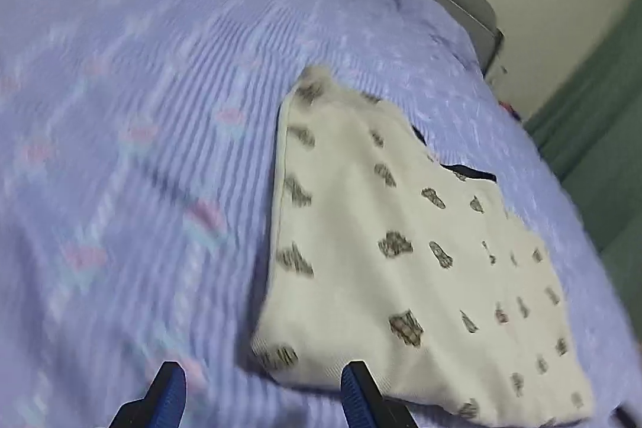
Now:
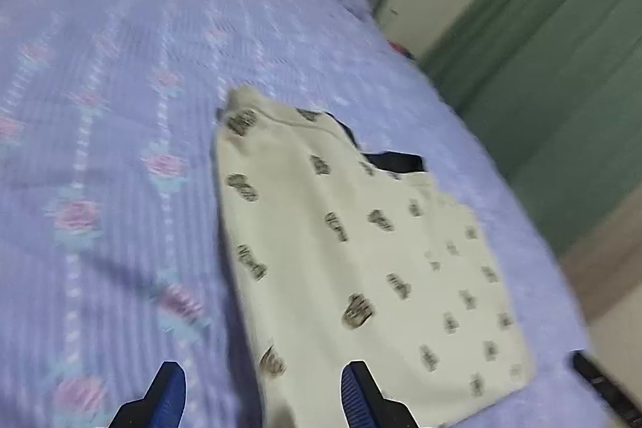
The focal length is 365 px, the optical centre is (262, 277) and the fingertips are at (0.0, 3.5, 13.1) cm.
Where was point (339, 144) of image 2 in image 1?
[402, 130]
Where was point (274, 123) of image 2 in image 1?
[341, 102]
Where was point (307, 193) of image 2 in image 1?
[360, 156]
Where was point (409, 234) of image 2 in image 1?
[465, 221]
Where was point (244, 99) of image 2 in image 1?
[317, 73]
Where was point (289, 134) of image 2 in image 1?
[353, 112]
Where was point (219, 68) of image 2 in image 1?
[303, 63]
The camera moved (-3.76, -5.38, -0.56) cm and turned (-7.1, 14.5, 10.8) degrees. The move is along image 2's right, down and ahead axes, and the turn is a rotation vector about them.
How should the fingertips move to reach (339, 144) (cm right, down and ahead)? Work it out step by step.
Same point in image 1: (402, 130)
Lens distortion: too large to triangulate
Depth by eye ≈ 26.7 cm
Right of the camera ≈ 6.0 cm
Down from the camera ≈ -10.3 cm
From the fingertips = (right, down, depth) - fingertips = (6.0, -10.3, 26.7) - (0.0, 3.5, 13.1) = (6.0, -13.8, 13.6) cm
Between the fingers? no
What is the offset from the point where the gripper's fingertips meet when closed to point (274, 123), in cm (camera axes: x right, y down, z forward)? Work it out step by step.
Same point in image 1: (341, 102)
Lens distortion: too large to triangulate
Depth by eye ≈ 24.0 cm
Right of the camera ≈ 0.8 cm
Down from the camera ≈ -10.8 cm
From the fingertips = (right, down, depth) - fingertips = (0.8, -10.8, 24.0) - (0.0, 3.5, 13.1) = (0.8, -14.3, 10.9) cm
Between the fingers? no
